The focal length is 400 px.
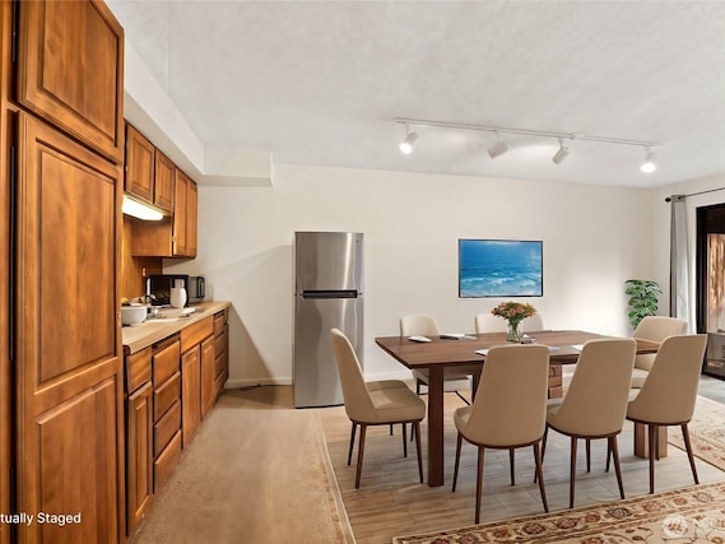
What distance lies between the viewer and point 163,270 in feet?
14.4

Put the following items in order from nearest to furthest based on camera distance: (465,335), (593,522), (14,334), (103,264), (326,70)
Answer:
(14,334) < (103,264) < (593,522) < (326,70) < (465,335)

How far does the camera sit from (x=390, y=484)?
2.46 meters

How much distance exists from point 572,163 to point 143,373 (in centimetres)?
458

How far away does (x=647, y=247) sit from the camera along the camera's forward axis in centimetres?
566

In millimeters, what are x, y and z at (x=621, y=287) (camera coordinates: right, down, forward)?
(3637, 214, 5568)

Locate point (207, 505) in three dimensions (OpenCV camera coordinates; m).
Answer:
(-0.86, 1.29, 2.25)

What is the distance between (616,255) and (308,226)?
14.0 feet

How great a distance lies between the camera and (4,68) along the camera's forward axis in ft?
3.21

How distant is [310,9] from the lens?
1.88 metres

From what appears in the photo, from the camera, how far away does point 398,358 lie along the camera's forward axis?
8.38 feet

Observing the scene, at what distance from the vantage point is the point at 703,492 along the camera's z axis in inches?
89.9

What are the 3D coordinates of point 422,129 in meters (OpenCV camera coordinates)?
(0.52, -1.22, 3.44)

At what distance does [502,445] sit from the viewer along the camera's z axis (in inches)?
81.9

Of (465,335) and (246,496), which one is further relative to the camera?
(465,335)

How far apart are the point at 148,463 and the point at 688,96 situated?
13.3ft

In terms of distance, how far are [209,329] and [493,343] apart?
236 cm

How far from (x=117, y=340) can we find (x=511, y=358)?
5.63ft

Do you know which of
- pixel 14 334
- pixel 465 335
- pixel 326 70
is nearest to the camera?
pixel 14 334

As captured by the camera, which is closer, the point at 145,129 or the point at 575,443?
the point at 575,443

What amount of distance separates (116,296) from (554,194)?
17.5 feet

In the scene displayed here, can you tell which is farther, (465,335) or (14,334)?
(465,335)

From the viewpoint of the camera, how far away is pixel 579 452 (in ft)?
9.39
